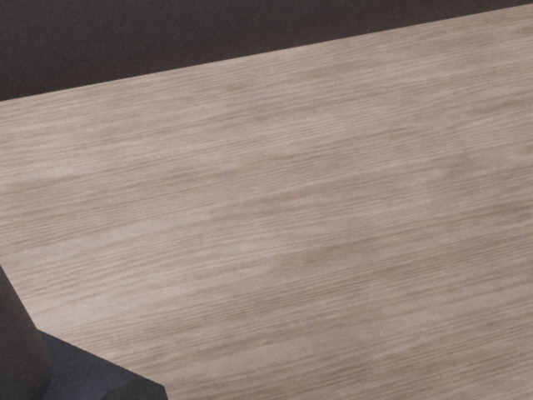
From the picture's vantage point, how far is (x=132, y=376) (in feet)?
1.482

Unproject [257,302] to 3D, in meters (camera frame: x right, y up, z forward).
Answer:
(-0.005, -0.055, 0.683)

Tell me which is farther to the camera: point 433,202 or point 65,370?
point 433,202

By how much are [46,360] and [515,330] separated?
0.307 m

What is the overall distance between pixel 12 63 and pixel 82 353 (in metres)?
0.169

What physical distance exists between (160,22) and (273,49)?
0.054m

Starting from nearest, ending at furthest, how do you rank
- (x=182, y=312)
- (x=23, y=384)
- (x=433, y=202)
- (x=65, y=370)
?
1. (x=23, y=384)
2. (x=65, y=370)
3. (x=182, y=312)
4. (x=433, y=202)

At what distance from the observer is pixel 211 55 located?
0.365 meters

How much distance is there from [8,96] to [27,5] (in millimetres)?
33

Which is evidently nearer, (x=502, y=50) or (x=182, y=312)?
(x=182, y=312)

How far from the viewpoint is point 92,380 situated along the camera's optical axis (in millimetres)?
441

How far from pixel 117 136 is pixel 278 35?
0.448 metres

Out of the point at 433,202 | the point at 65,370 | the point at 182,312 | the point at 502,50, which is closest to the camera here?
the point at 65,370

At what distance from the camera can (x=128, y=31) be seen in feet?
1.092

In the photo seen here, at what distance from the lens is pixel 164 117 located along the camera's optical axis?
826 millimetres

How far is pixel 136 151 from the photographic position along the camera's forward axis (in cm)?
79.5

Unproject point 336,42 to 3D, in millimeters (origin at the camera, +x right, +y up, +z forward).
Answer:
(49, 112, 901)

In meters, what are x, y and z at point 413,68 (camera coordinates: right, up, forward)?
(0.101, 0.091, 0.874)

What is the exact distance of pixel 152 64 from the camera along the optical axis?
35.4 centimetres

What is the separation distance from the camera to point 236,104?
83.8 cm

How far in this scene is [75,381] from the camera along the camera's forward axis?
439 mm
